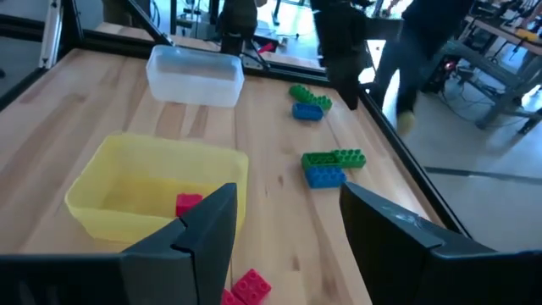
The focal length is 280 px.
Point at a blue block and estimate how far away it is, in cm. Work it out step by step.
Location: (324, 177)
Edge pixels: (306, 177), (345, 177)
Size in pixels = 345 - 306 = 39 px
Actual size ≈ 6.8 cm
Distance from the camera = focal length · actual size / size in pixels = 280 · 6.8 / 39 = 48.8 cm
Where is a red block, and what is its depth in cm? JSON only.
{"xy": [251, 289], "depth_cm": 29.6}
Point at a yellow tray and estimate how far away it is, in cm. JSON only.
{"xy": [144, 169], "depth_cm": 39.4}
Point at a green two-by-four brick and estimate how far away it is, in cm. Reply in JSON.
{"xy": [351, 157], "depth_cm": 51.2}
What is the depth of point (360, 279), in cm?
35.3
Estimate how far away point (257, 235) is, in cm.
36.9
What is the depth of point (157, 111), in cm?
52.3
